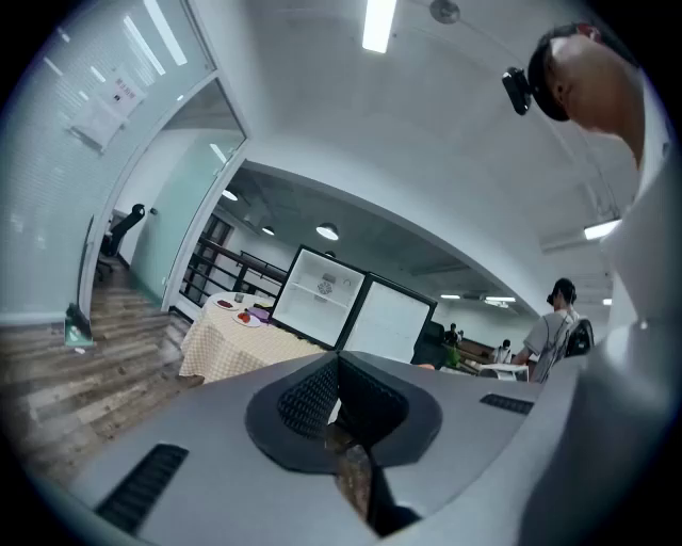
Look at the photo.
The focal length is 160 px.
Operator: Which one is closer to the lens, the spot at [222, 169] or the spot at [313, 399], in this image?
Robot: the spot at [313, 399]
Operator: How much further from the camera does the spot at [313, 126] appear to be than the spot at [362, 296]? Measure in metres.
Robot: 0.985 m
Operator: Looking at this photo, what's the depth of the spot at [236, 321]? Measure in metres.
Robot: 0.636 m
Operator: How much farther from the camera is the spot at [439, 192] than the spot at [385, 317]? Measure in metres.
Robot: 0.964 m
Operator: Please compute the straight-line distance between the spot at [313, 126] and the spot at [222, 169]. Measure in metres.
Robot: 1.327 m
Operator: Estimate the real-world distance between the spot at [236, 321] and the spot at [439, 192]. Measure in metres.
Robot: 2.362 m
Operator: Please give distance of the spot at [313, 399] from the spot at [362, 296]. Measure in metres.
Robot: 0.689 m
